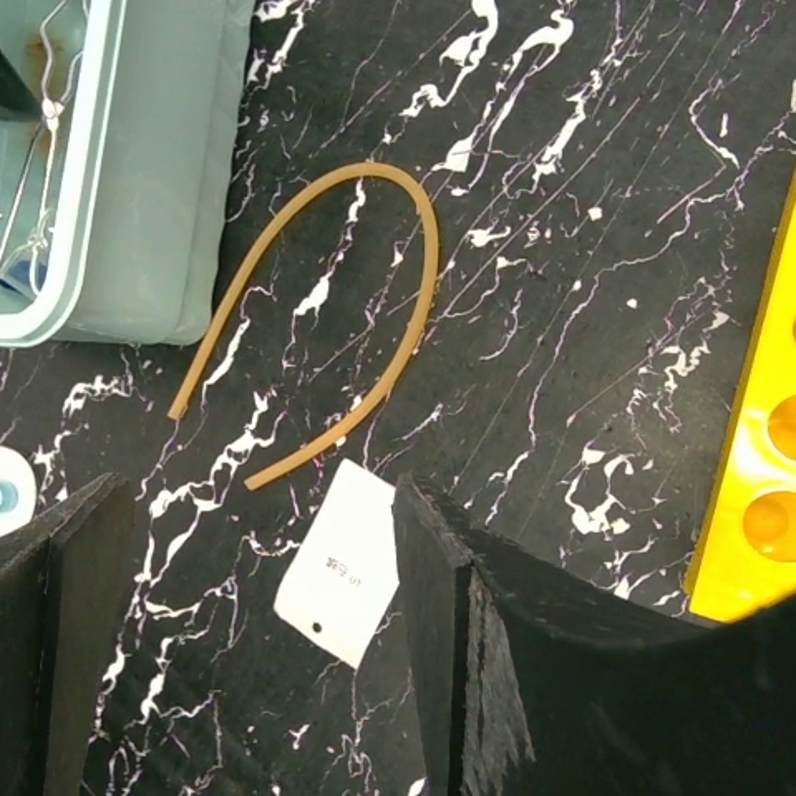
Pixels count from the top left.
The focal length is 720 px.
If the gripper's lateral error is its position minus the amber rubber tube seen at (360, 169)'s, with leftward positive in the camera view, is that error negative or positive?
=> positive
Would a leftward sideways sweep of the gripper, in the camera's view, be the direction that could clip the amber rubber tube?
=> no
